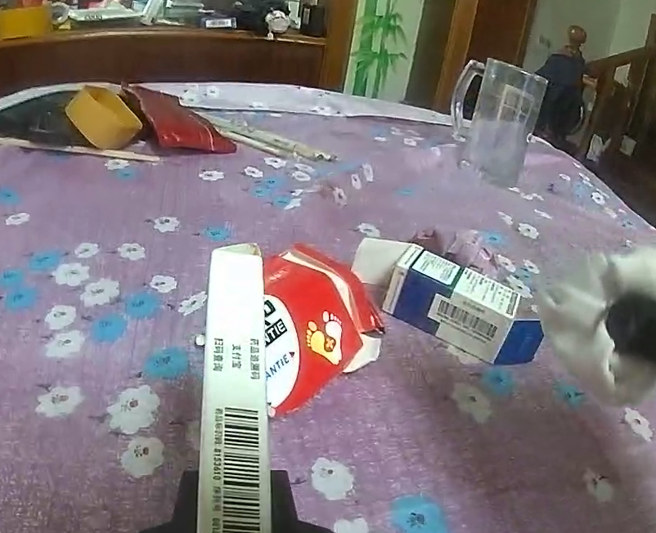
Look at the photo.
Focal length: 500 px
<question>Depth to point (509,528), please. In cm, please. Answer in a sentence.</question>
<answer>By my estimate, point (509,528) is 18.8 centimetres from the camera.</answer>
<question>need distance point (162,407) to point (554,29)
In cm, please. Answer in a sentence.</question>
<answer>distance from point (162,407) to point (554,29) is roughly 545.3 centimetres</answer>
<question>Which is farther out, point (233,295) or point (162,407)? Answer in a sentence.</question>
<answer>When point (233,295) and point (162,407) are compared by camera distance, the farther is point (162,407).</answer>
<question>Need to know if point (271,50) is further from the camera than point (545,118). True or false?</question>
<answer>False</answer>
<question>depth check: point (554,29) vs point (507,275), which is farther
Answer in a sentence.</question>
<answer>Of point (554,29) and point (507,275), the one sitting further away is point (554,29).</answer>
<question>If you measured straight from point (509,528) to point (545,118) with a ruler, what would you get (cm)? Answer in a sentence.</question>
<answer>distance from point (509,528) to point (545,118) is roughly 313.3 centimetres</answer>
